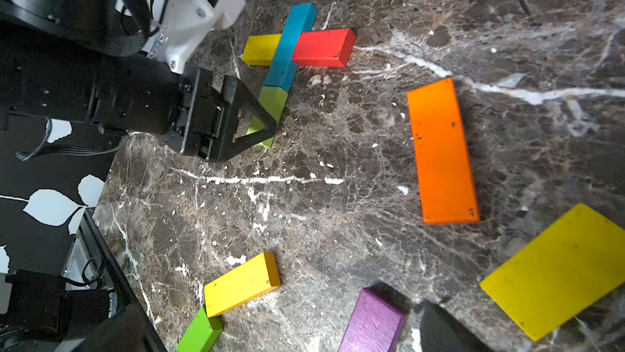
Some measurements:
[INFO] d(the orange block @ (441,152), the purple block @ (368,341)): 123 mm
